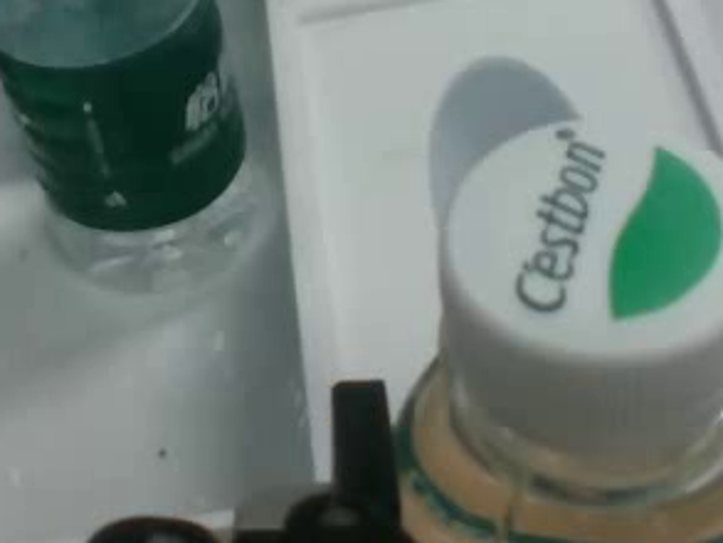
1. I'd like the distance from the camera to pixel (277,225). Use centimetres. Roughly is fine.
43
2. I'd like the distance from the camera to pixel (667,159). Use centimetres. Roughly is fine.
15
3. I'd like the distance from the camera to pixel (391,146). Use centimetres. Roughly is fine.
35
